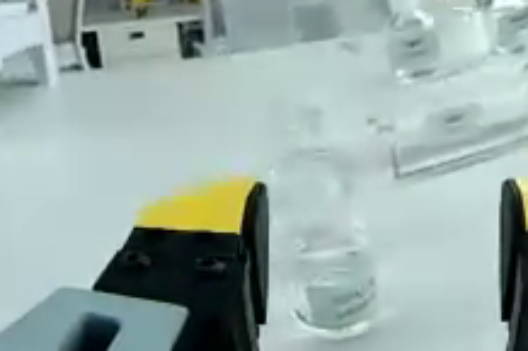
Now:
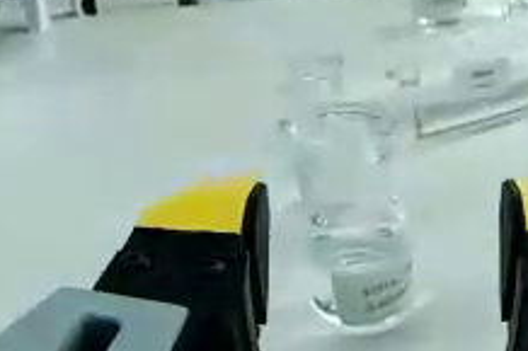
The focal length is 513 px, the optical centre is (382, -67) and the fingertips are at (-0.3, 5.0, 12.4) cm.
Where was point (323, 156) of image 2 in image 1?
[298, 195]
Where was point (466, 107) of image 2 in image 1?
[441, 149]
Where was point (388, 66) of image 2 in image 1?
[368, 114]
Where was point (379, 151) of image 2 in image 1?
[343, 187]
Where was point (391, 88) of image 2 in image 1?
[369, 134]
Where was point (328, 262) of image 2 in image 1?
[305, 279]
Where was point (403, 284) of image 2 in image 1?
[367, 296]
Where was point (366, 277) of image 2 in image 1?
[336, 289]
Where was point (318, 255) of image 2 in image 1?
[298, 274]
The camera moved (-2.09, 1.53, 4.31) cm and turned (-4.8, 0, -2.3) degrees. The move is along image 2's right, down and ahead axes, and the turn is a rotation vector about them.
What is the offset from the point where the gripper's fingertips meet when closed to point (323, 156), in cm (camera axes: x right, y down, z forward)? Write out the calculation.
Same point in image 1: (298, 195)
Lens distortion: too large to triangulate
Depth ≈ 17.0 cm
Right of the camera ≈ -2.1 cm
Down from the camera ≈ 7.9 cm
From the fingertips = (right, down, depth) - fingertips = (-2.1, 7.9, 17.0) - (-0.3, 5.0, 12.4) = (-1.8, 2.9, 4.6) cm
Between the fingers? no
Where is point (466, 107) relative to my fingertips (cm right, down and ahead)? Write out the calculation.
Same point in image 1: (441, 149)
Lens distortion: large, but it mostly cancels out here
Without the rotation = (441, 149) rotated by (4.8, 0, 2.3) degrees = (432, 102)
Shift in x = 432 - 466 = -34 px
Pixels from centre = 432 - 382 = 50 px
Depth = (focal length · move right - pixels from centre · move ahead) / shift = (513 · (-2.09) - 50 · 4.31) / (-34) = (-1072.17 - 215.5) / (-34) = -1287.67 / (-34) = 37.9 cm
Right of the camera ≈ 6.5 cm
Down from the camera ≈ 13.5 cm
From the fingertips = (right, down, depth) - fingertips = (6.5, 13.5, 37.9) - (-0.3, 5.0, 12.4) = (6.8, 8.5, 25.5) cm
Between the fingers? no
